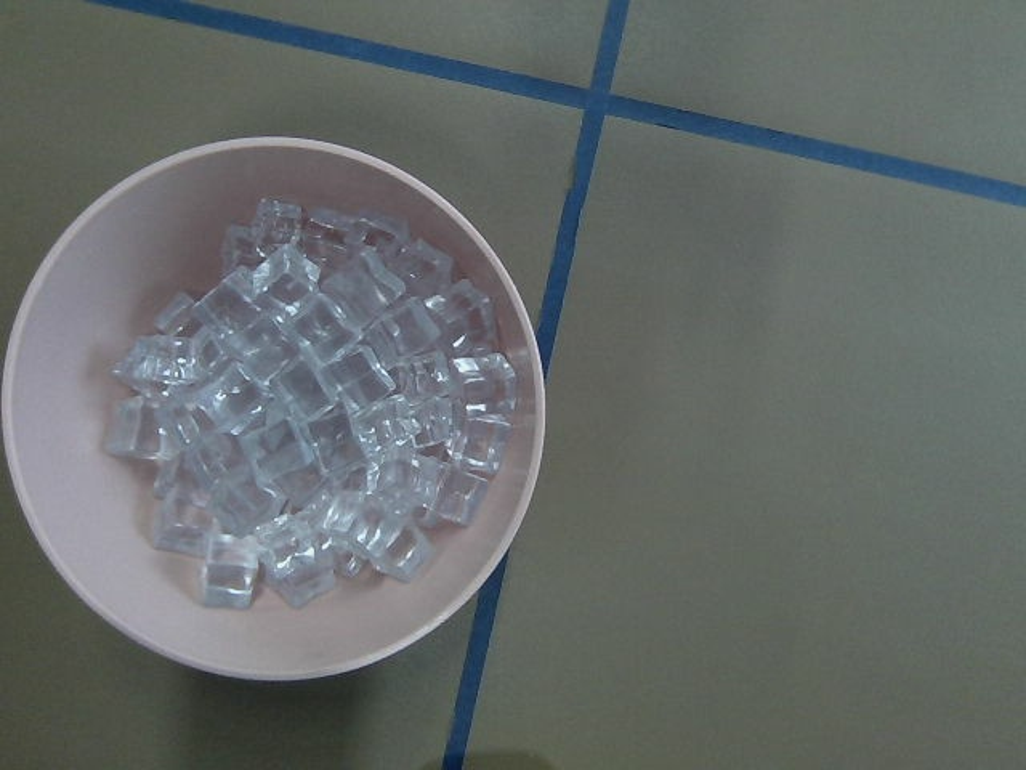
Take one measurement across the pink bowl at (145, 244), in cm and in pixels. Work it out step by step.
True size ≈ 19.9 cm
Opposite edges: (273, 138), (273, 679)
Size in the image = 679 - 138 = 541 px
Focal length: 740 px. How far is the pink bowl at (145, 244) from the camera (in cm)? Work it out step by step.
Depth = focal length × true size / size in the image = 740 × 19.9 / 541 = 27.2 cm
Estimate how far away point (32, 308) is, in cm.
27.3
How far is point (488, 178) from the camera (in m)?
0.368
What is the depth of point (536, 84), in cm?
36.7
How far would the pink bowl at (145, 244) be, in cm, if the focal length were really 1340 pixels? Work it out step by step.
Depth = focal length × true size / size in the image = 1340 × 19.9 / 541 = 49.3 cm
